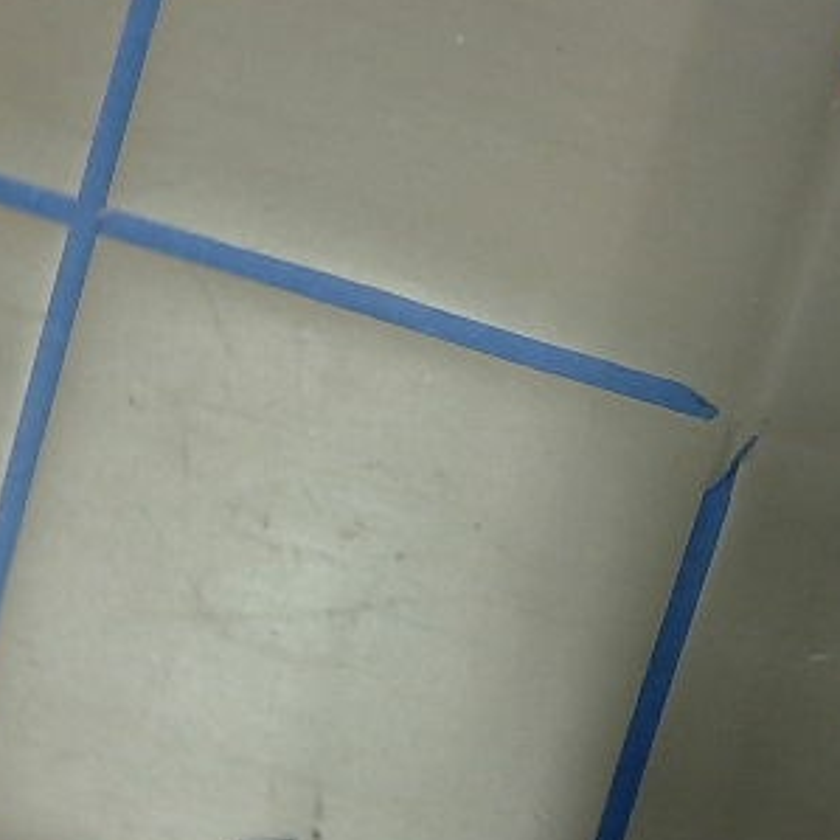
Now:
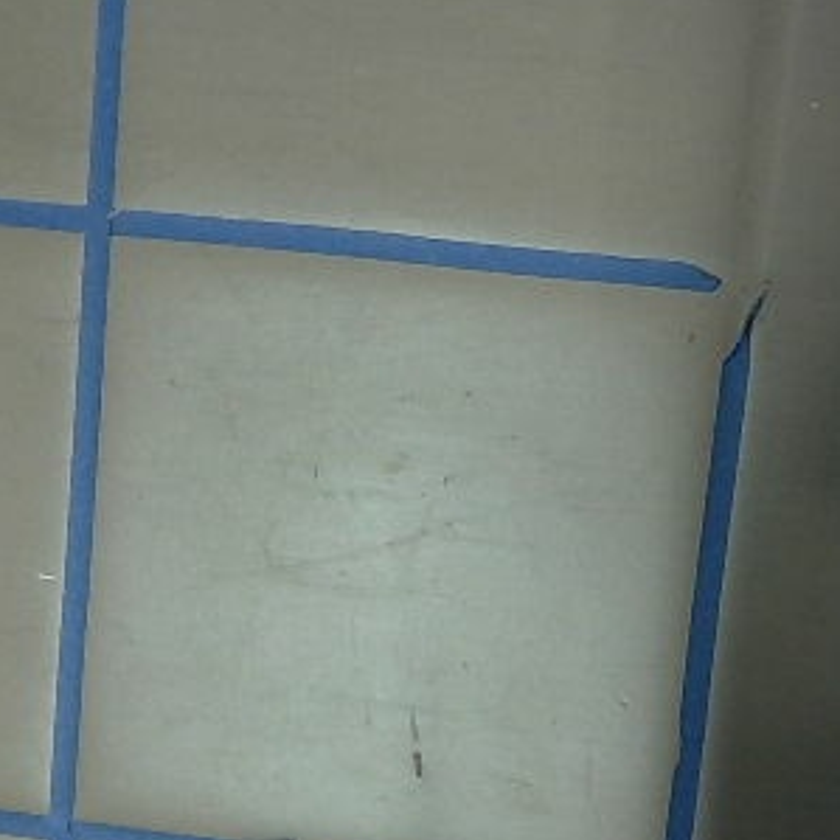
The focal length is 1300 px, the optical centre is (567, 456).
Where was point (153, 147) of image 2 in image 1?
[159, 156]
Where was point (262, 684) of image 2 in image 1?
[167, 731]
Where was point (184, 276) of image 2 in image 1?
[166, 296]
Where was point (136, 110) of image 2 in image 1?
[149, 114]
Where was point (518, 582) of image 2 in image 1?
[454, 675]
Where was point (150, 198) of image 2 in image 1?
[146, 203]
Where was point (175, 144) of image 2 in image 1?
[184, 158]
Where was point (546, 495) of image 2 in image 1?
[500, 593]
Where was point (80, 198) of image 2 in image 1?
[71, 188]
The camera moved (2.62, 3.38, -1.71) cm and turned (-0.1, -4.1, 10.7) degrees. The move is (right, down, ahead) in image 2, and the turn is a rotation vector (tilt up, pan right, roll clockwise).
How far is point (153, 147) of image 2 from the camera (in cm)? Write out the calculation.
Same point in image 1: (159, 156)
Lens distortion: small
Without the rotation = (159, 156) rotated by (0.1, 4.1, -10.7) degrees = (211, 231)
Disparity in y = 231 - 147 = 84 px
Pixels from centre = 231 - 456 = -225 px
Depth = (focal length * move down - pixels from centre * move ahead) / disparity = (1300 * 3.38 - (-225) * (-1.71)) / 84 = (4394 - 384.75) / 84 = 4009.25 / 84 = 47.7 cm
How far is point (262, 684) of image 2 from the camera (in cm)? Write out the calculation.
Same point in image 1: (167, 731)
Lens distortion: small
Without the rotation = (167, 731) rotated by (0.1, 4.1, -10.7) degrees = (323, 783)
Disparity in y = 783 - 684 = 99 px
Pixels from centre = 783 - 456 = 327 px
Depth = (focal length * move down - pixels from centre * move ahead) / disparity = (1300 * 3.38 - 327 * (-1.71)) / 99 = (4394 - (-559.17)) / 99 = 4953.17 / 99 = 50.0 cm
